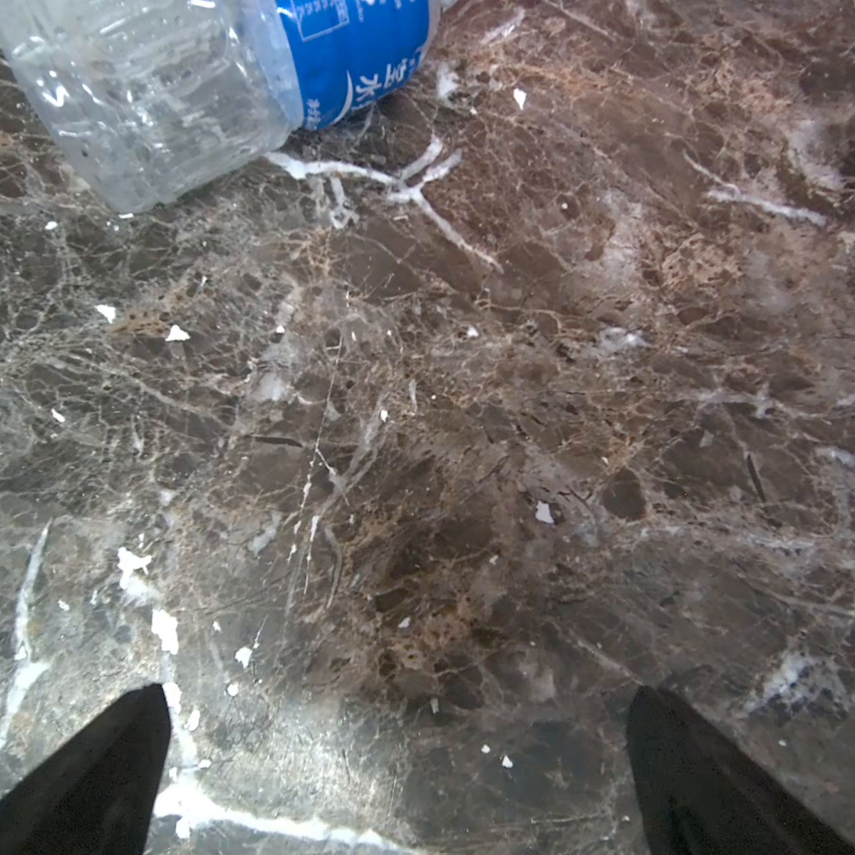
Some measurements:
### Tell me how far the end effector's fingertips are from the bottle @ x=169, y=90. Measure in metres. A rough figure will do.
0.16m

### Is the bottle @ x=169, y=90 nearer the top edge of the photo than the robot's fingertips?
yes

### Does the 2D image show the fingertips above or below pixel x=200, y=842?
above

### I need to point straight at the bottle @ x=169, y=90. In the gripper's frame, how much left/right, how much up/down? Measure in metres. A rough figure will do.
0.06m left, 0.11m up

